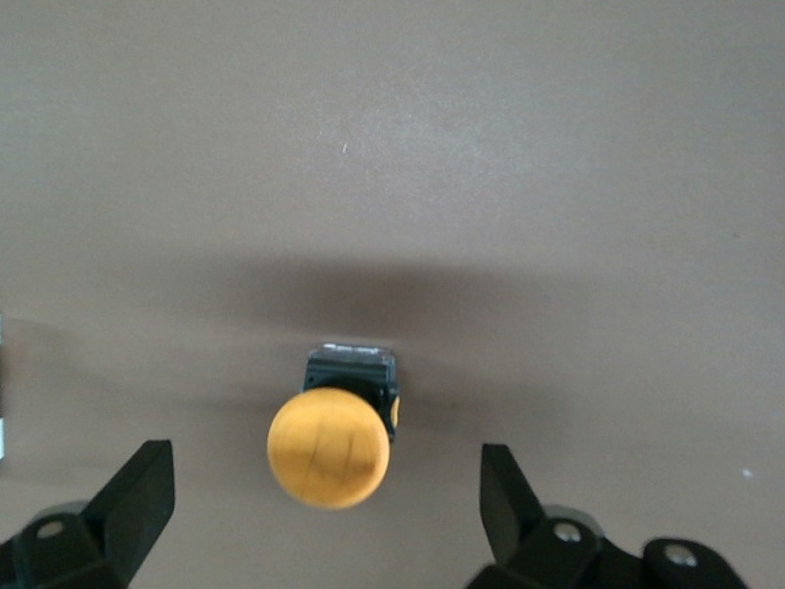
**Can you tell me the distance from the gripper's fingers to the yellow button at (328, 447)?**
About 3 millimeters.

